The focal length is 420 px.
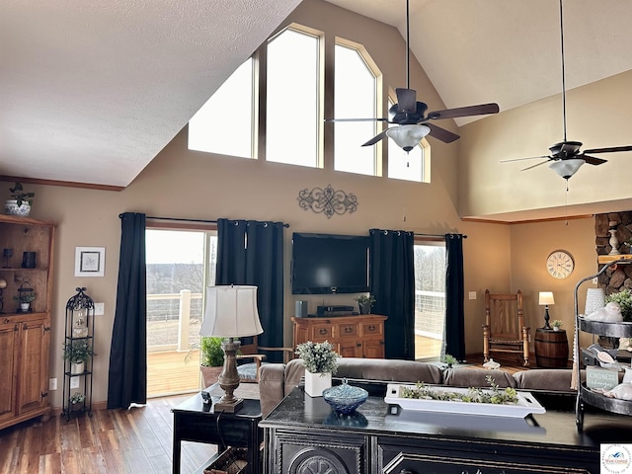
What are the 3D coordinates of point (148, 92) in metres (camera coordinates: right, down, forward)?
(-0.87, -0.75, 2.21)

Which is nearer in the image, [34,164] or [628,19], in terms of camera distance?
[34,164]

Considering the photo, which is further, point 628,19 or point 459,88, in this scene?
point 459,88

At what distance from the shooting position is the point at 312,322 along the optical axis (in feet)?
18.2

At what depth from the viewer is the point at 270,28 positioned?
1688 millimetres

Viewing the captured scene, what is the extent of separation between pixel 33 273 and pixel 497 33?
644cm

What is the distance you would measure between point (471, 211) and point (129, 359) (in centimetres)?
564

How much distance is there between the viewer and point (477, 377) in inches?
101

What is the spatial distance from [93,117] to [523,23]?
540 cm

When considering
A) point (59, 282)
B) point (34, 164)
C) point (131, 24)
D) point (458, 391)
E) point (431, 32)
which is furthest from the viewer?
point (431, 32)

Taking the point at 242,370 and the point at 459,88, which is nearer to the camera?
the point at 242,370

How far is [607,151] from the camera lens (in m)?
3.75

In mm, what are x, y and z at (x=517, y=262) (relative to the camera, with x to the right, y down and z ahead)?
(3745, 467, 7863)

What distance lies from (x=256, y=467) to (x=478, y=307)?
19.7ft

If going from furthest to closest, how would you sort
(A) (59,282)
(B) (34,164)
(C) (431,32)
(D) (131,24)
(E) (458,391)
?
(C) (431,32)
(A) (59,282)
(B) (34,164)
(E) (458,391)
(D) (131,24)

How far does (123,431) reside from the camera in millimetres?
4059

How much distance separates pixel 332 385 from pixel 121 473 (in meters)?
2.04

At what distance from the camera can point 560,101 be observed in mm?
5789

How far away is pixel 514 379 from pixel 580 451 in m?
1.07

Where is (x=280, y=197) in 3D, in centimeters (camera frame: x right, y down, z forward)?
(-49, -56, 589)

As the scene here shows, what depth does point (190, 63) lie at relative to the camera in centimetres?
193

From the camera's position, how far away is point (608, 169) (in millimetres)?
5188

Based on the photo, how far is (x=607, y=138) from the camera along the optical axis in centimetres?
520
